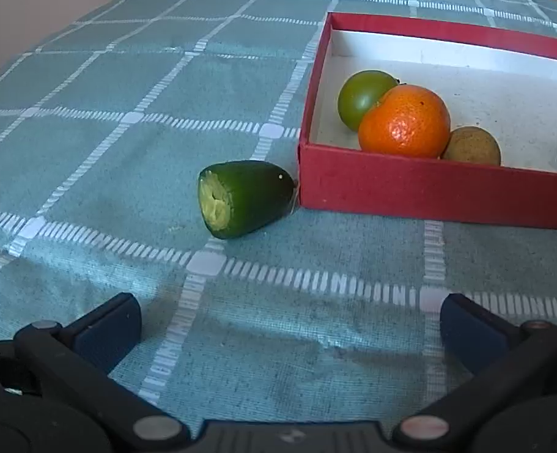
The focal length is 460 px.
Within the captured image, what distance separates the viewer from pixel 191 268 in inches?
6.90

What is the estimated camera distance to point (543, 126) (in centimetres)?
24.9

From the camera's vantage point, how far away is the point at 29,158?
23.8cm

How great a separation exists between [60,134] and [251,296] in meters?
0.177

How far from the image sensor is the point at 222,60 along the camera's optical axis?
32.9 centimetres

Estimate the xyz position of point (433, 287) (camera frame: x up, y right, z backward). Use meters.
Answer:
(-0.024, 0.059, -0.166)

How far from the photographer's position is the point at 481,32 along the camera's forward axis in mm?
298

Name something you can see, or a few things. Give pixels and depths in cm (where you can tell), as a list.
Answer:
- red box [517,197]: 17.2 cm
- green tomato [365,96]
- teal checked cloth [59,141]: 25.2 cm
- small brown fruit [472,146]: 19.0 cm

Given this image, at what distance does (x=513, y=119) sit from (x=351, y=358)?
0.197m

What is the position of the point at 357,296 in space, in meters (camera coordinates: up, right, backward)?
(-0.026, 0.029, -0.164)

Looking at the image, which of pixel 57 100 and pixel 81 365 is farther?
pixel 57 100

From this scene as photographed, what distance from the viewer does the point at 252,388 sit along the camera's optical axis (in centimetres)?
13.9

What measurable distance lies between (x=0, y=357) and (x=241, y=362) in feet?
0.262

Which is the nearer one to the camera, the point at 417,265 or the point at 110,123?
the point at 417,265

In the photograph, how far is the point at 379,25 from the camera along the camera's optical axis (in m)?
0.307

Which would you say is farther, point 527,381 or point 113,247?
point 113,247

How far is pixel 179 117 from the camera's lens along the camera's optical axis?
0.880ft

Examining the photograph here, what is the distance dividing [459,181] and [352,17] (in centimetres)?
19.2
